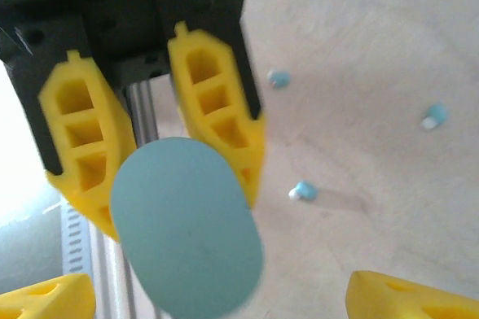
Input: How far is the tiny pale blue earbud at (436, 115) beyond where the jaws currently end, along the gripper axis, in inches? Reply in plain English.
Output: In the pointing direction, the distance still to close between the jaws and the tiny pale blue earbud at (436, 115) is 9.6 in.
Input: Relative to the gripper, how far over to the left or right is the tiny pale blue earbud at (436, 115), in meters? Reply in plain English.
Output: Measured left/right from the fingertips, the tiny pale blue earbud at (436, 115) sits 0.221 m right.
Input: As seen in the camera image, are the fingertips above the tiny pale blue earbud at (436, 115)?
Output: No.
